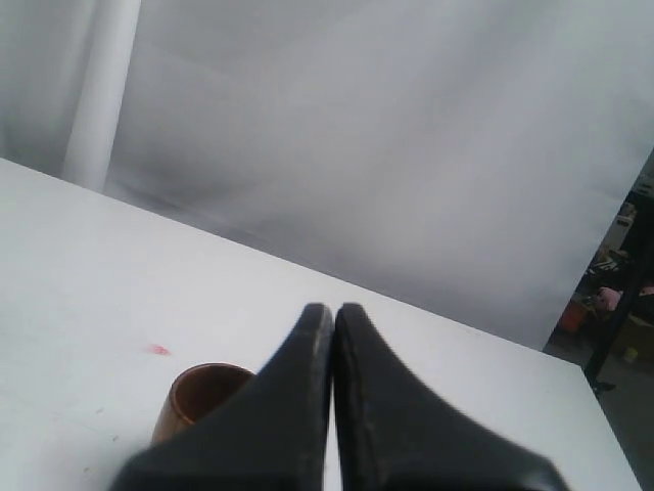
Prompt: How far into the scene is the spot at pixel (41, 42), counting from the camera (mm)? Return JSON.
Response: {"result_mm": 828}

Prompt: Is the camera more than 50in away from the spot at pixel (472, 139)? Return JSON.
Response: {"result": false}

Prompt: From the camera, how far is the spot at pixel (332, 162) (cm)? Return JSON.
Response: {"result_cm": 81.7}

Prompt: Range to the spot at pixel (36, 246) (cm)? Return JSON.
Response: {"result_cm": 59.0}

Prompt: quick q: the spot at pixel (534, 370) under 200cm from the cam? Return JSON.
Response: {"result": true}

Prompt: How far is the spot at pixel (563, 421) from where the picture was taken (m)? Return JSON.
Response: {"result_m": 0.576}

